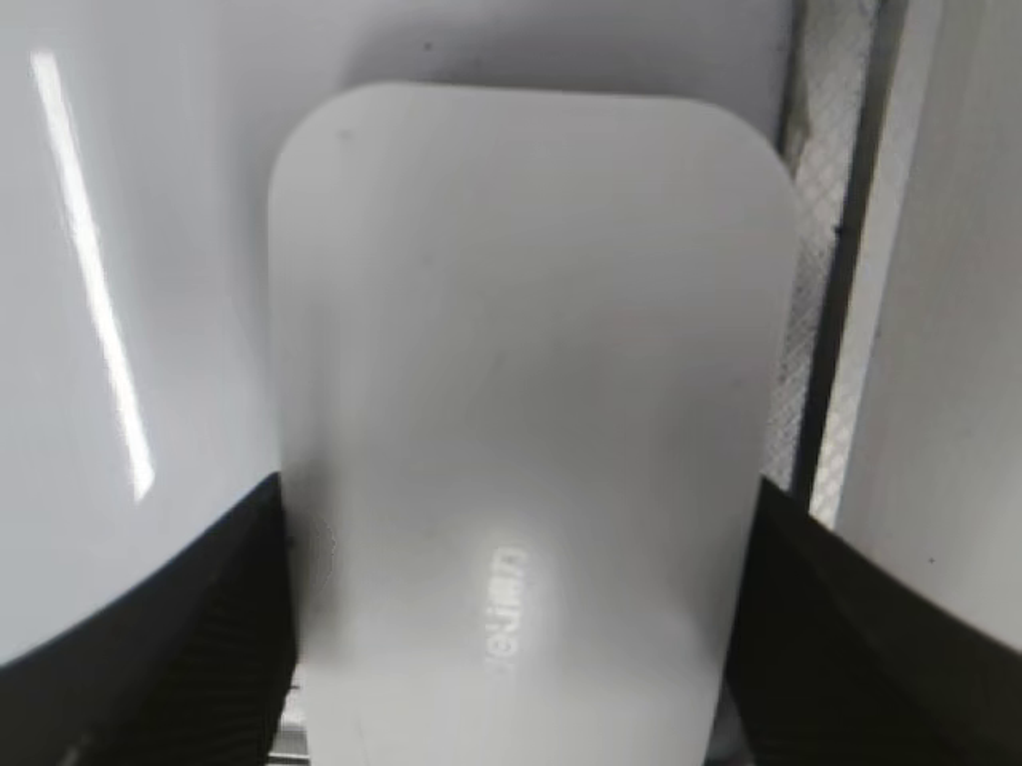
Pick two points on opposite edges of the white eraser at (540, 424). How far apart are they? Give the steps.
Real span ≈ 5.9 cm
Edges: (283, 424), (765, 424)
Span in pixels = 765 - 283 = 482 px
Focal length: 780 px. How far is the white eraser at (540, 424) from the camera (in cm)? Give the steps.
Distance = focal length × real span / span in pixels = 780 × 5.9 / 482 = 9.5 cm
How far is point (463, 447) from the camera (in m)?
0.097
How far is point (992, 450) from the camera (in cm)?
13.7
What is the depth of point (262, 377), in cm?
13.5
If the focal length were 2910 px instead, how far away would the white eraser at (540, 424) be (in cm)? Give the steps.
Distance = focal length × real span / span in pixels = 2910 × 5.9 / 482 = 35.6 cm
